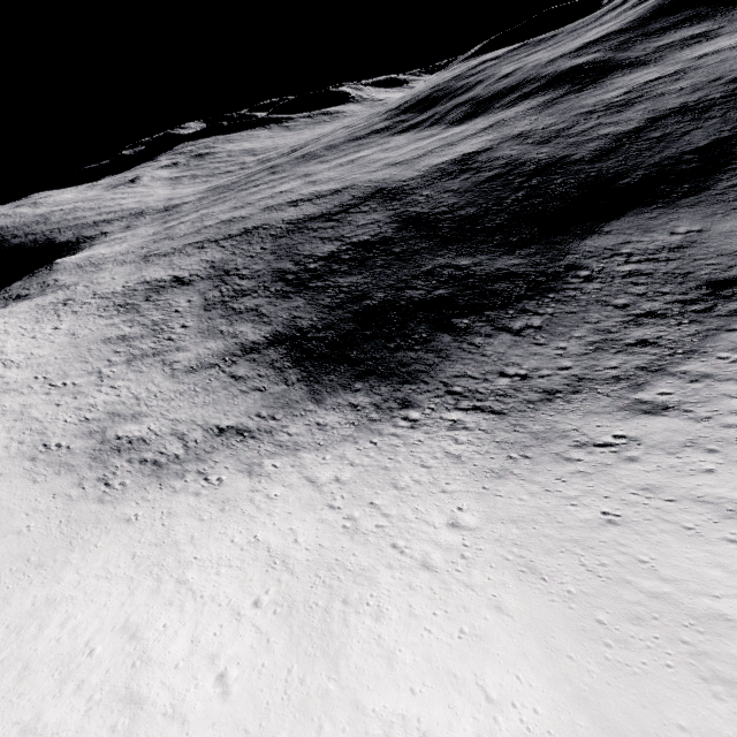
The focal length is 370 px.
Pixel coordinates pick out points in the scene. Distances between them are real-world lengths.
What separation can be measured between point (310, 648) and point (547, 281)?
37654mm

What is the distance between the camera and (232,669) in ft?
49.0

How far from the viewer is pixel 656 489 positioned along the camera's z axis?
18422mm

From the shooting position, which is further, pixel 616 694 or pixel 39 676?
pixel 39 676

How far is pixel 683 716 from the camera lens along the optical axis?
35.0 feet

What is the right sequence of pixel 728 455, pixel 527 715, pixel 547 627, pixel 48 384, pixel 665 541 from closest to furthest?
1. pixel 527 715
2. pixel 547 627
3. pixel 665 541
4. pixel 728 455
5. pixel 48 384

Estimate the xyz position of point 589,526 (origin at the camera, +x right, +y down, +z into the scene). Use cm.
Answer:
(1078, 774, 1802)

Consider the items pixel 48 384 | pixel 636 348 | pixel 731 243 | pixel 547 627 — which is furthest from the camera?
pixel 48 384

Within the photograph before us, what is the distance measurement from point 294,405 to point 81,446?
19.3 meters

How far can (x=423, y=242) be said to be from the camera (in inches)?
2109

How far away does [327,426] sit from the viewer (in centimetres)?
3409

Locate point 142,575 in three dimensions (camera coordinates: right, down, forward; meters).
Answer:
(-13.42, 12.26, 21.86)

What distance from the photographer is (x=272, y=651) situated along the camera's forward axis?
1539cm

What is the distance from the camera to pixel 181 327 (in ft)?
168

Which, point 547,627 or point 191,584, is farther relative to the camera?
point 191,584

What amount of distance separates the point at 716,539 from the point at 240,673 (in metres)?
20.3

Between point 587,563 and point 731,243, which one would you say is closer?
point 587,563

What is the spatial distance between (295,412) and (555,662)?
28100 millimetres

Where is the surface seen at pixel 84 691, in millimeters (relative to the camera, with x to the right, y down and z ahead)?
(-11735, 13354, 15234)

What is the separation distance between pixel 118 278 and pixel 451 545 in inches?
3084

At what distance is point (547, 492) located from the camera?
2088 cm

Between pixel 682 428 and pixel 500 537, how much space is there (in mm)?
12292

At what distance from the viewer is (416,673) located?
13.4 m
